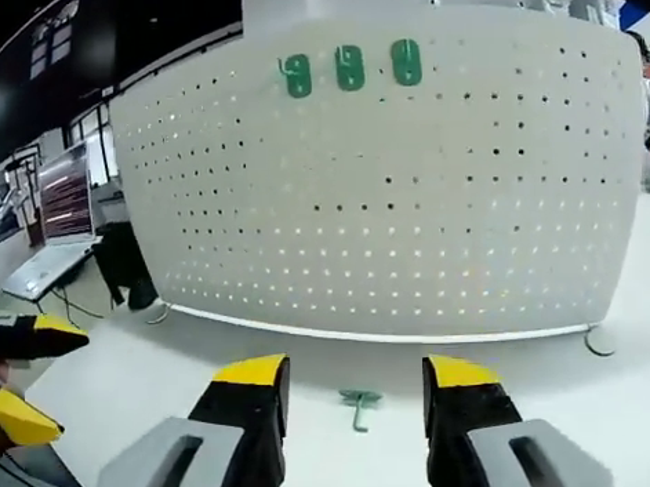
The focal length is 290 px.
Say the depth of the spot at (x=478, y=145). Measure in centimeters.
22.4 cm.
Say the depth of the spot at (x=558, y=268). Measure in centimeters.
24.5 cm.
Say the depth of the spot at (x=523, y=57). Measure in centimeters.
17.3 cm.
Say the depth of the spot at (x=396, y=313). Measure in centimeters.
33.0 cm.
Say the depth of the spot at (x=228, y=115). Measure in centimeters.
28.3 cm.
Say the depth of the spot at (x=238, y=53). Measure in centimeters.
24.9 cm.
